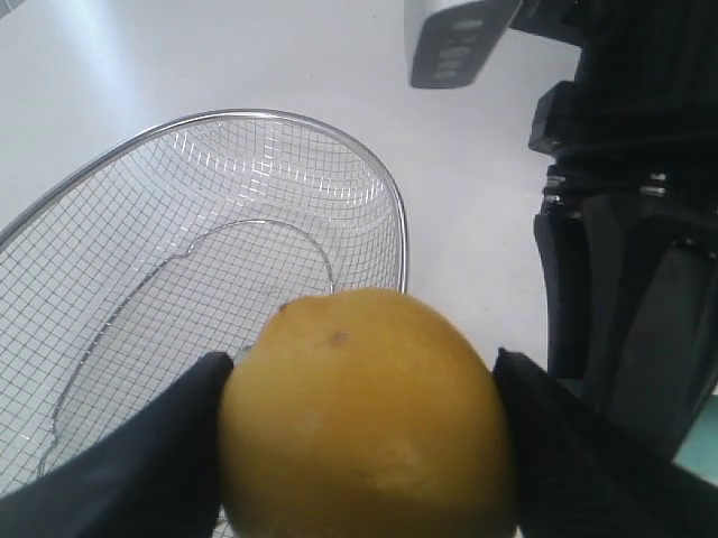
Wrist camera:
Estimate the real-world distance between pixel column 84, row 177 and pixel column 47, row 24. Roughly is fine.
=> 33 centimetres
Let me know the depth of pixel column 47, row 24. Roughly is fine.
=> 55 centimetres
Which one is farther, camera-wise: pixel column 226, row 154 or pixel column 476, row 118?
=> pixel column 476, row 118
